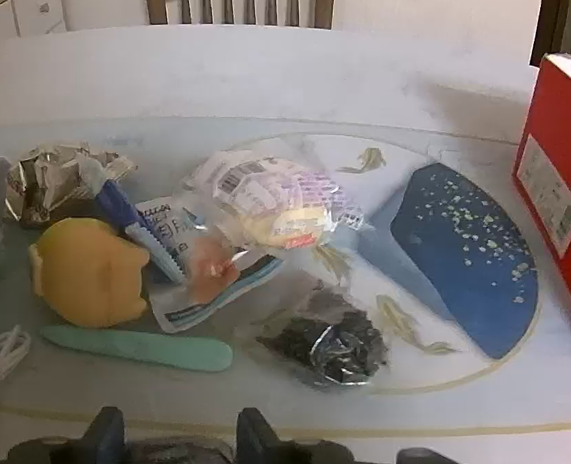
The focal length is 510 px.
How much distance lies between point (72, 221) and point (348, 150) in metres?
0.238

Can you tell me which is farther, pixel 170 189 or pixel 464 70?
pixel 464 70

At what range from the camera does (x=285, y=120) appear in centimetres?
43.6

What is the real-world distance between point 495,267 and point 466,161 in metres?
0.134

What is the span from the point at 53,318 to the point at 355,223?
0.628 ft

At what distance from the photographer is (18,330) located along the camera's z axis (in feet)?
0.747

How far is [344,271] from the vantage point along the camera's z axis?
11.46 inches

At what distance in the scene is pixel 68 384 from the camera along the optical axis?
0.698 feet

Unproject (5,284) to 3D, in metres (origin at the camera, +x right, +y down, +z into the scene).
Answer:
(-0.159, 0.027, 0.259)

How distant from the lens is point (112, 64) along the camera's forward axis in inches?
21.35

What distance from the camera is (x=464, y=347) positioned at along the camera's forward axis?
0.828 ft

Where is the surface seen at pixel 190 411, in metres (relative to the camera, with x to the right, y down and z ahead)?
(-0.040, 0.078, 0.210)

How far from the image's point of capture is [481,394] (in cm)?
23.0

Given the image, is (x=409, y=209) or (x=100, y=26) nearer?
(x=409, y=209)

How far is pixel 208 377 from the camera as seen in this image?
0.225m

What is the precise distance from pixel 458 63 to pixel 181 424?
58.5cm

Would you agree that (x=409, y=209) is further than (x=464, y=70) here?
No

